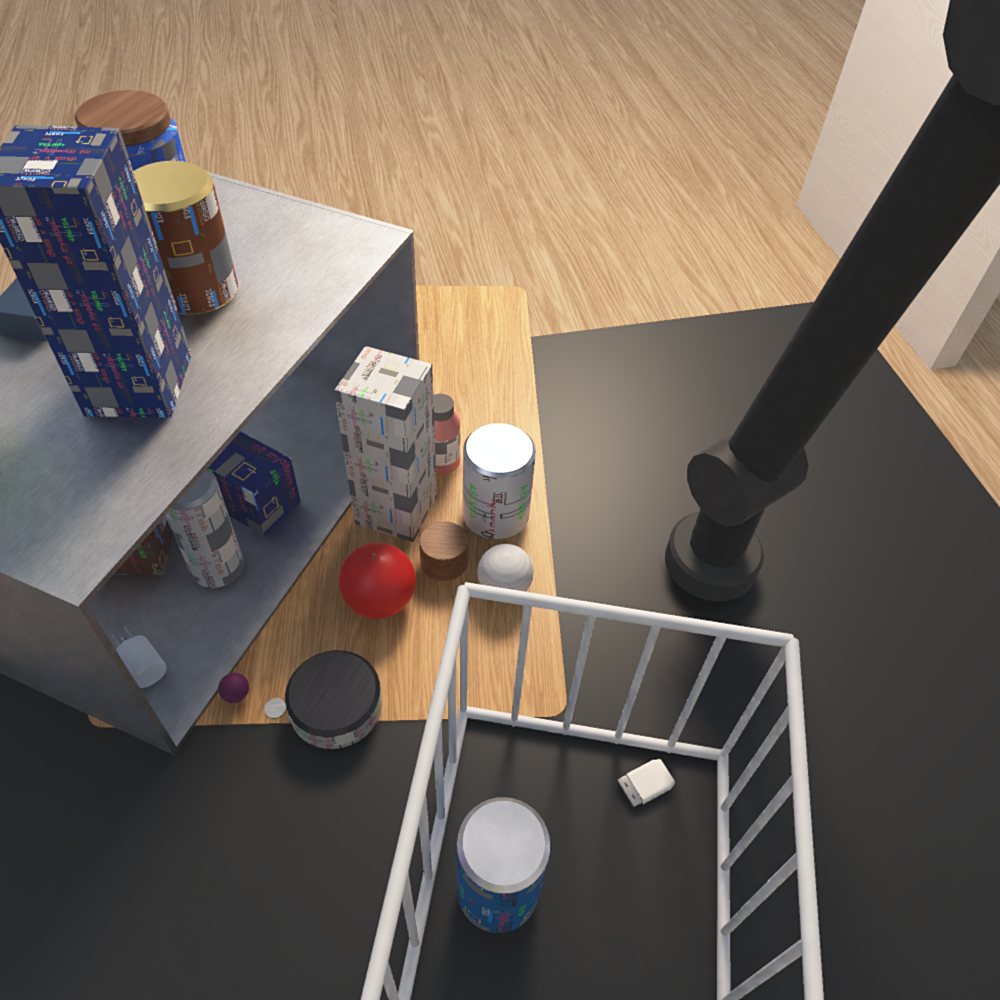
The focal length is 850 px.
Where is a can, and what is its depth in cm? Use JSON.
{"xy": [206, 534], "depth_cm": 79.0}
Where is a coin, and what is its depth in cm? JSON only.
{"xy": [275, 708], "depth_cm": 78.2}
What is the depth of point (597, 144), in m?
3.20
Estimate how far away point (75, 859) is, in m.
0.69
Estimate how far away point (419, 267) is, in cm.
266.8
